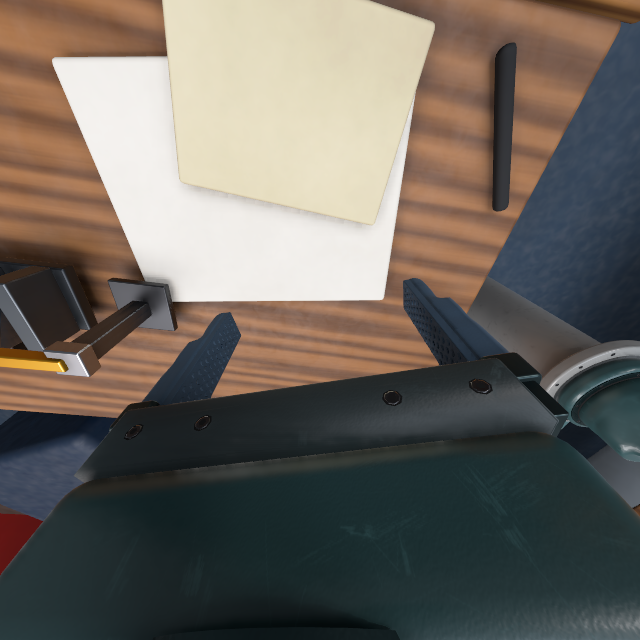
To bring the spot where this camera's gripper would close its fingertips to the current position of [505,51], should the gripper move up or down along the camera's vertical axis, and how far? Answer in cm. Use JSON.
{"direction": "up", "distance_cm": 32.2}

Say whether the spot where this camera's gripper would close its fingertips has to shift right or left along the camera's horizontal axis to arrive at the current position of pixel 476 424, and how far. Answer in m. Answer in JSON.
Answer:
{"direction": "right", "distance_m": 0.035}

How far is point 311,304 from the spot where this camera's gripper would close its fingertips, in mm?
338

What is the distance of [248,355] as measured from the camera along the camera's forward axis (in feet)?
1.843

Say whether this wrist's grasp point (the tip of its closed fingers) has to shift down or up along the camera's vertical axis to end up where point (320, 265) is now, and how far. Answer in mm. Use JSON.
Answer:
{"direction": "up", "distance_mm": 92}

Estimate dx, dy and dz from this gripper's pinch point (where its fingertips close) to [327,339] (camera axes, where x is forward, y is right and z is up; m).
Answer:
(0.385, 0.020, -0.052)

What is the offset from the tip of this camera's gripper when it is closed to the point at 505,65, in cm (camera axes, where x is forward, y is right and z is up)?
(13.9, 23.4, 31.2)

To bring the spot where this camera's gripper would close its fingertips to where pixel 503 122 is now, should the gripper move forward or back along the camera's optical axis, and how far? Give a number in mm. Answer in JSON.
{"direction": "forward", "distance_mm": 168}

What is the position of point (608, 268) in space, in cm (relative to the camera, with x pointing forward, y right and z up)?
(123.1, 152.6, 27.2)

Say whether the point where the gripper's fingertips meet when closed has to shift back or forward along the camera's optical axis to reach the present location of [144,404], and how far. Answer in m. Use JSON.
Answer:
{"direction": "back", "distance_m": 0.065}

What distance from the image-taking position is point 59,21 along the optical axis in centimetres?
28.3

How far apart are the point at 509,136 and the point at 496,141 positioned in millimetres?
15

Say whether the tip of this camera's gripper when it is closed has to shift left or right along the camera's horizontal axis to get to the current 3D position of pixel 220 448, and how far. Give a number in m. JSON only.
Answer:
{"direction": "left", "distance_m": 0.021}

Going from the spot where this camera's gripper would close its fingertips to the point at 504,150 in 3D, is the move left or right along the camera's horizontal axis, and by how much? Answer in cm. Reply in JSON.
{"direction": "right", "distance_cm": 26.9}

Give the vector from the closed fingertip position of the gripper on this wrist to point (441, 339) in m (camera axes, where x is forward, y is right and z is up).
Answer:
(-0.056, 0.053, -0.015)

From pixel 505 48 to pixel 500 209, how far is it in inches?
7.51

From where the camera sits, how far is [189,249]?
16.00 inches

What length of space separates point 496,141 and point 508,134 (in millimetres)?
14

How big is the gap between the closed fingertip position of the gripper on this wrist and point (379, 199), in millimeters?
280

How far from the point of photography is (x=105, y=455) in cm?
6.0
